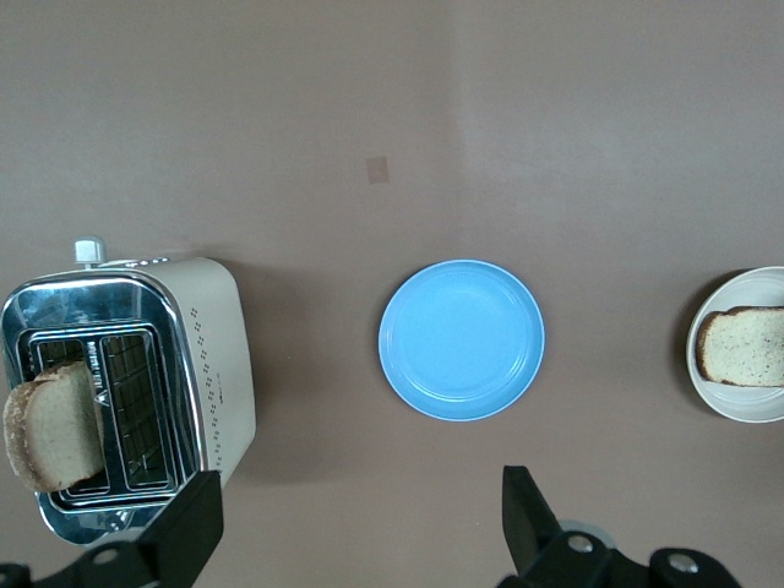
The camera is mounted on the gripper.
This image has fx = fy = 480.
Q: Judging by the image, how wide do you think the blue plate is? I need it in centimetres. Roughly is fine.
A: About 20 cm across.
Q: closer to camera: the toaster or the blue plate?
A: The toaster is nearer.
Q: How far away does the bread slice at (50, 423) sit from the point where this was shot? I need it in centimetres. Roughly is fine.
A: Depth: 38 cm.
